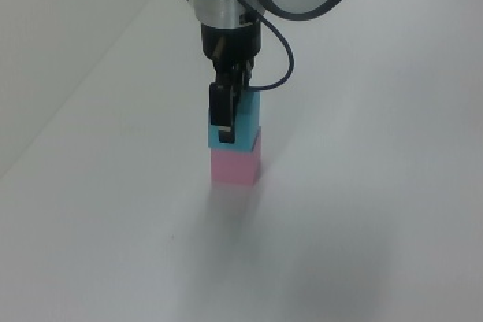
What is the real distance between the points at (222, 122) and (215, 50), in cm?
9.2
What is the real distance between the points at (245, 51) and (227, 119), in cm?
8.8
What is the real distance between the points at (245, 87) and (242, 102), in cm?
2.6
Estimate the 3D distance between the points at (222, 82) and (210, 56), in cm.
3.7
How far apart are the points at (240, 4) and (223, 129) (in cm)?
17.9
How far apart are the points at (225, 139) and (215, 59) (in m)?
0.11
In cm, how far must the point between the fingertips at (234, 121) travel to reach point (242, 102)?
4.1
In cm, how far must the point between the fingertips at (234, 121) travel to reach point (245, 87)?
5.1
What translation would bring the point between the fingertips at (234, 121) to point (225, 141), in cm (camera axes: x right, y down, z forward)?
-1.7, 2.9, -4.1
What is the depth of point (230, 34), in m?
1.01
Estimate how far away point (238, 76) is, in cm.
106.0
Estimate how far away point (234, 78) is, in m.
1.05
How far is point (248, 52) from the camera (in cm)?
102.7
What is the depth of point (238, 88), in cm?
106.1
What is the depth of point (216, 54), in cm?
102.9
